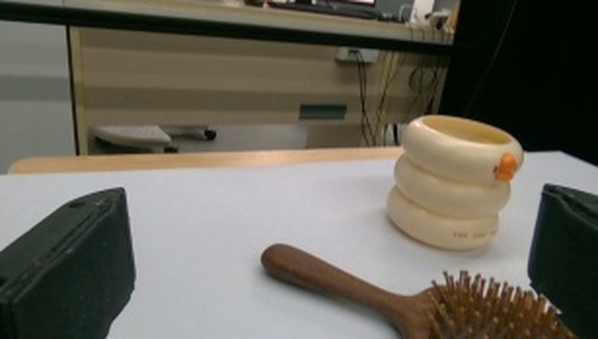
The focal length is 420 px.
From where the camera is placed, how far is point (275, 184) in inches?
17.95

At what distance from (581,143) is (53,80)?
149.2 cm

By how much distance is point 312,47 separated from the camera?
160.4 cm

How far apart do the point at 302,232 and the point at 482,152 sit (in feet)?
0.53

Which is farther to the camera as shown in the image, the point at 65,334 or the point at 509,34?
the point at 509,34

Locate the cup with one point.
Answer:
(452, 182)

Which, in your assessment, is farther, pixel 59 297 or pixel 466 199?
pixel 466 199

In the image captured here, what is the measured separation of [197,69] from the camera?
146.1cm

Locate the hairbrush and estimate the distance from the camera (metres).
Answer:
(466, 334), 0.237 metres

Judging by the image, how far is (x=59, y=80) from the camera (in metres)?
1.26

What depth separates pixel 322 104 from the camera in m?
1.73

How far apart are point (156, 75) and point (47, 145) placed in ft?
1.35

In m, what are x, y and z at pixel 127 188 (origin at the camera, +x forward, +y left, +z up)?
(0.403, 0.166, -0.018)

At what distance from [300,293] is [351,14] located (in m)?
1.76

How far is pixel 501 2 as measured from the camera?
55.73 inches

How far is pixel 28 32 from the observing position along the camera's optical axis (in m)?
1.17

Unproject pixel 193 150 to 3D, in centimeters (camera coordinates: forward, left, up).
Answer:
(207.9, 52.1, 9.1)

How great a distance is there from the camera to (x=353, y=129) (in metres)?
1.84

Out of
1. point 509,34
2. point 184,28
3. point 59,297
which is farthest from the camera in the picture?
point 509,34
